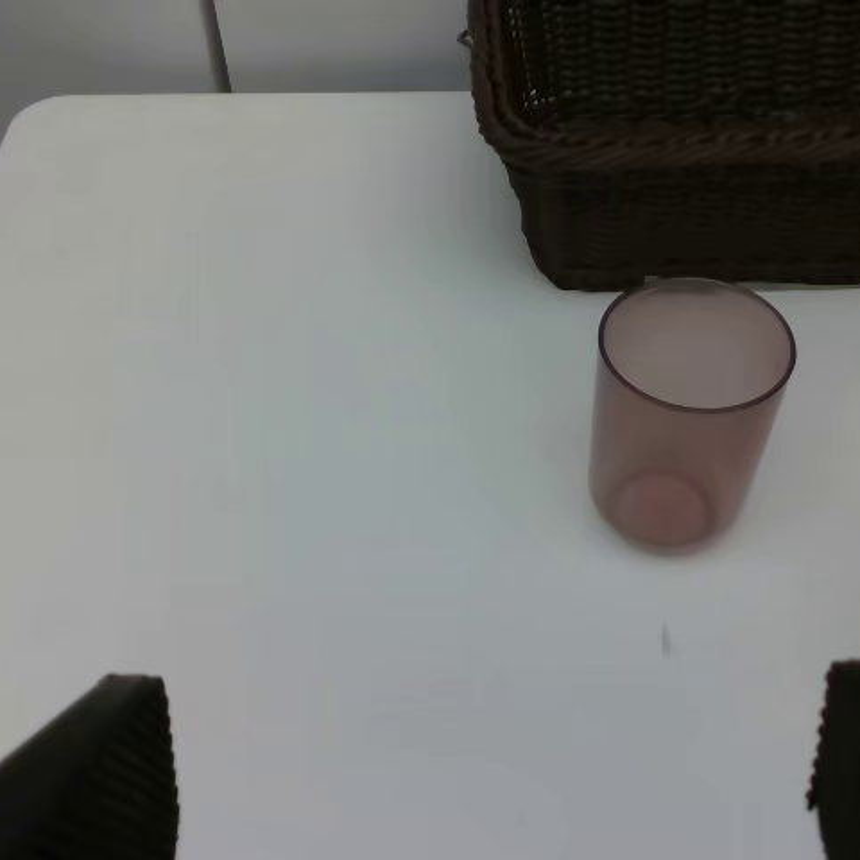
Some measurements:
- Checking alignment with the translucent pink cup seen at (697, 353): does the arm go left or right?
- Right
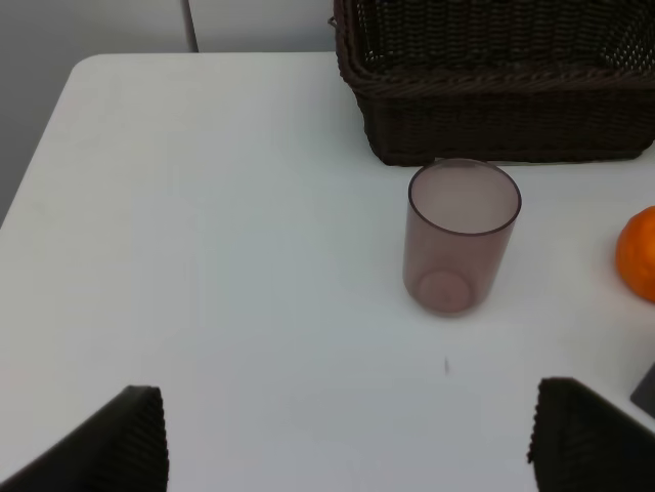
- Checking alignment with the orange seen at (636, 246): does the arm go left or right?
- Right
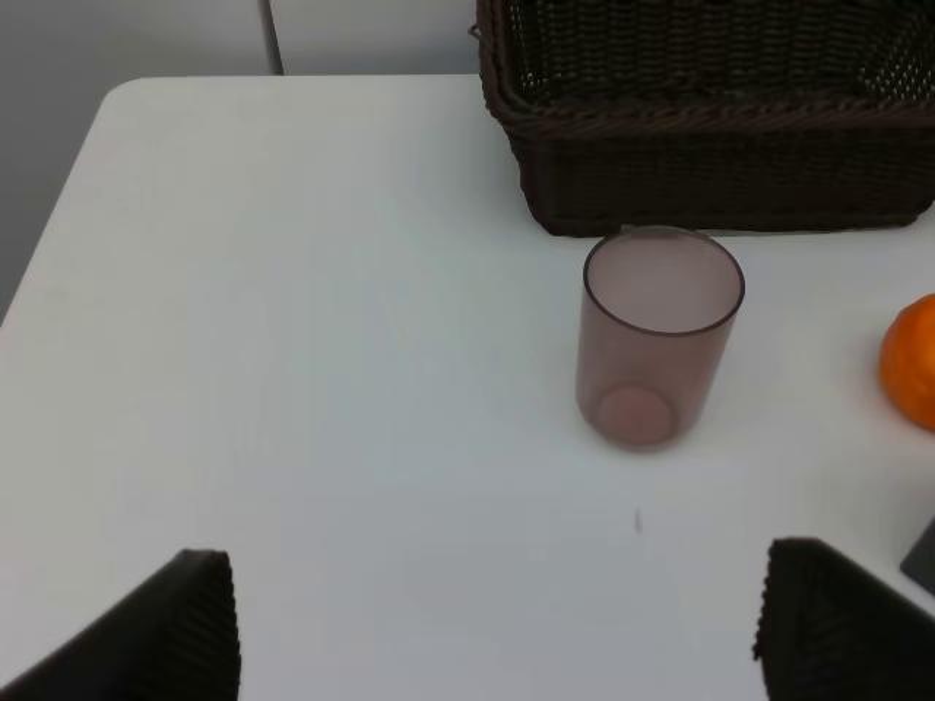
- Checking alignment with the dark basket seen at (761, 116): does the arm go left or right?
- Right
